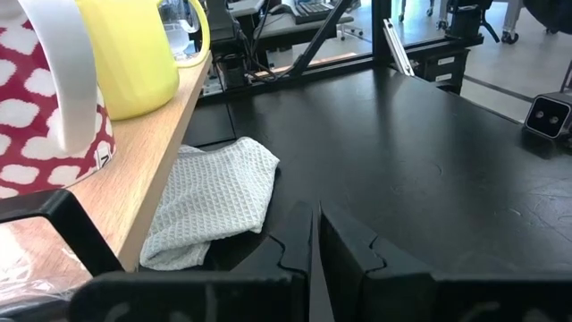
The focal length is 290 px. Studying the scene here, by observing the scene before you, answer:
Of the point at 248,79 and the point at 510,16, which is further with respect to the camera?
the point at 510,16

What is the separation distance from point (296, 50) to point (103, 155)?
3.255ft

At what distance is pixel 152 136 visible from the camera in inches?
7.32

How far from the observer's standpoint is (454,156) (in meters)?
0.35

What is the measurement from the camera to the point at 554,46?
307.4 cm

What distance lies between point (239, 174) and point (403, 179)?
0.19 m

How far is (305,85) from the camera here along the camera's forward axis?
2.188 ft

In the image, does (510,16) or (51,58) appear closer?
(51,58)

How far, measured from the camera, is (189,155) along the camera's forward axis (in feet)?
1.30

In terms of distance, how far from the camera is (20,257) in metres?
0.10

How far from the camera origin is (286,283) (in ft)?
0.12

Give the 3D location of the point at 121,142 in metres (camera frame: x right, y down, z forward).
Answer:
(-0.106, -0.014, 0.183)

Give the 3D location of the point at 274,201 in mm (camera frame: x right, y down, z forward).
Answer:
(-16, 43, 331)

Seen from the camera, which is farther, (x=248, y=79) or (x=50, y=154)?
(x=248, y=79)

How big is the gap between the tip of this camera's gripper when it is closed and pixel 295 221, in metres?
0.03

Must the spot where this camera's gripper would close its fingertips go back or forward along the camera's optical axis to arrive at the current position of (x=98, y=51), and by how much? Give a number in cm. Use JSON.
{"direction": "forward", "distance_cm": 7.3}

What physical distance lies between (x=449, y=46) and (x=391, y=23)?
18.1cm

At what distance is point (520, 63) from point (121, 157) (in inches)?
146.28

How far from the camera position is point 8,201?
77mm

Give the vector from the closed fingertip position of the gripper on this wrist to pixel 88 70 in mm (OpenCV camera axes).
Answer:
(-90, -56, 5)

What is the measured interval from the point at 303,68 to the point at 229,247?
0.52 meters

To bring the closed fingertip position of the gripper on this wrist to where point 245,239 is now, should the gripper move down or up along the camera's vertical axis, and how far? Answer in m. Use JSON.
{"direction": "down", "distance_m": 0.056}

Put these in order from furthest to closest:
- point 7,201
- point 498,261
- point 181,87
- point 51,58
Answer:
point 181,87
point 498,261
point 51,58
point 7,201

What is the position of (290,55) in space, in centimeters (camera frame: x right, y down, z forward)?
(0.5, -38.0, 101.8)

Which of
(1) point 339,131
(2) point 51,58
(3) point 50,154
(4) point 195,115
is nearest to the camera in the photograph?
(2) point 51,58

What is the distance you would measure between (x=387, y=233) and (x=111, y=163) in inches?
8.93

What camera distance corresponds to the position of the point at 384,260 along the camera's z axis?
0.06 m
